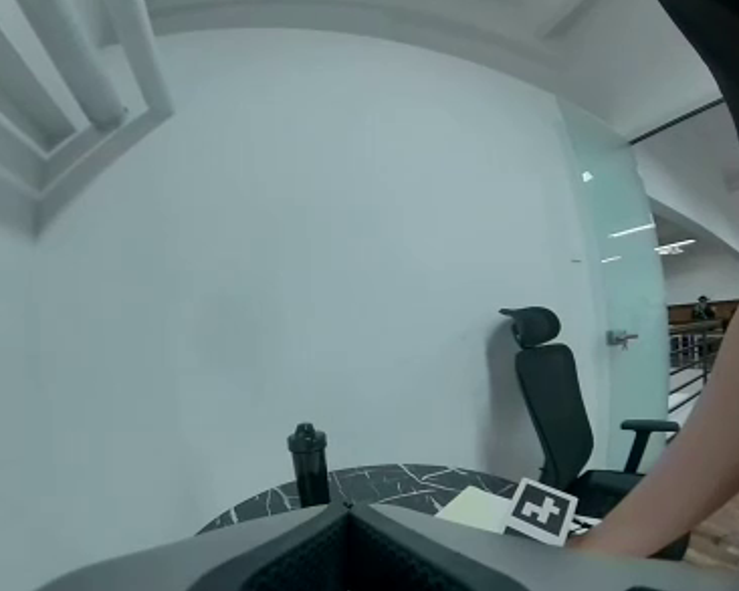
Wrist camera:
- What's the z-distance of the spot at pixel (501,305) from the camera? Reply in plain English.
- It's roughly 126 cm from the lens.
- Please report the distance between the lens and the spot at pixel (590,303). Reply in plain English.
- The depth is 146 cm.
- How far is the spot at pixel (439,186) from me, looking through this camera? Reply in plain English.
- That's 128 cm.
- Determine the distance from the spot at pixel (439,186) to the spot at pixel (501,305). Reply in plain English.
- The distance is about 56 cm.
